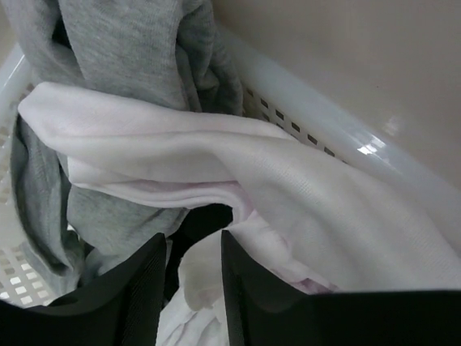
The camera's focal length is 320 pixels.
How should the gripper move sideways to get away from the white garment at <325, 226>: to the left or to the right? Left.
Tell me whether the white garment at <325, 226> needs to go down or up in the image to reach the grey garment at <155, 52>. Up.
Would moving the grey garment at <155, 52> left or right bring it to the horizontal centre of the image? Right.
